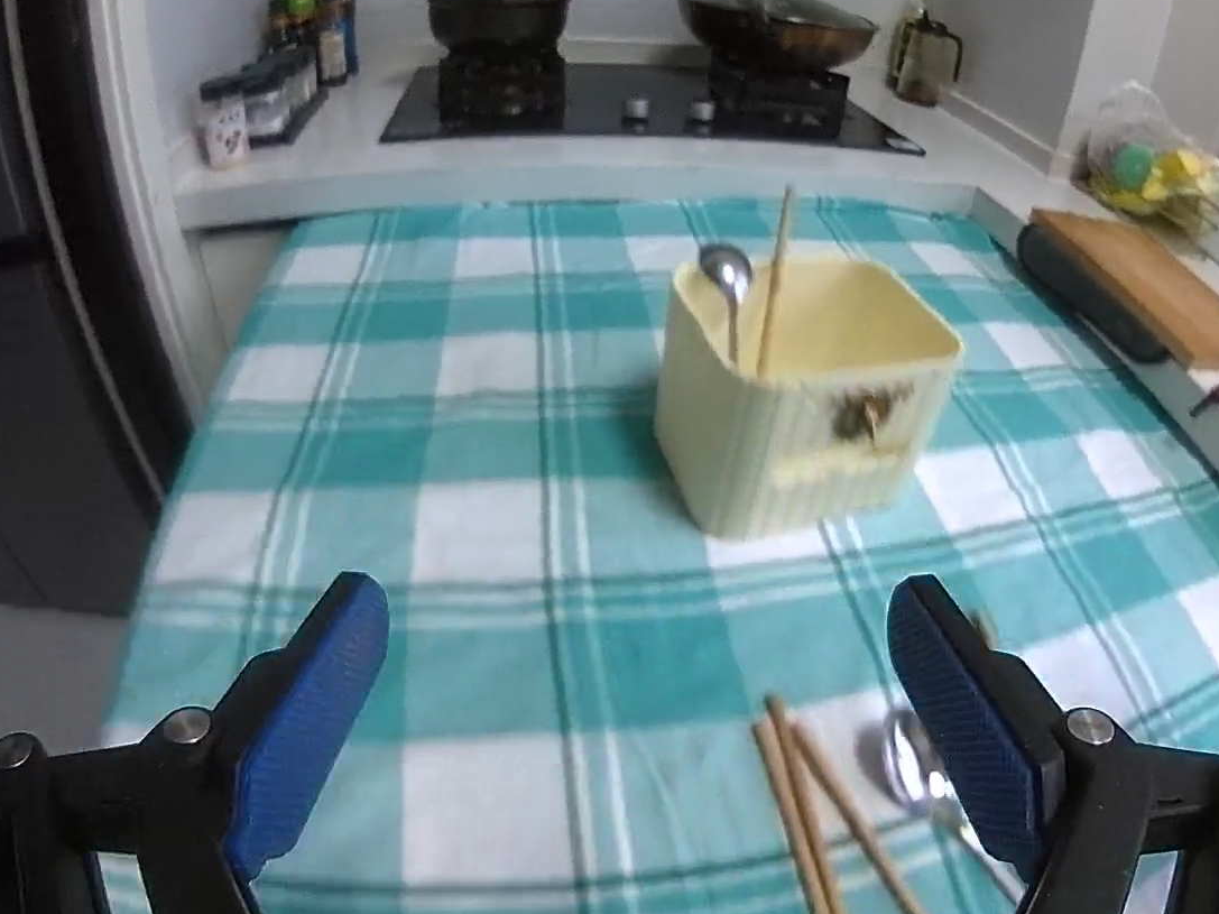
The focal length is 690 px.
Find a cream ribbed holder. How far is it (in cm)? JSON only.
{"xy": [829, 437], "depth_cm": 37.3}
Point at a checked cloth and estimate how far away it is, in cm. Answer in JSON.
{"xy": [536, 894], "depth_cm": 24.1}
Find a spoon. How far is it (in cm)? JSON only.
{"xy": [729, 270], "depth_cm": 42.5}
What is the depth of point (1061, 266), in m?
0.67
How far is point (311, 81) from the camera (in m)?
0.88
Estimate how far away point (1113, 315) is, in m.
0.60
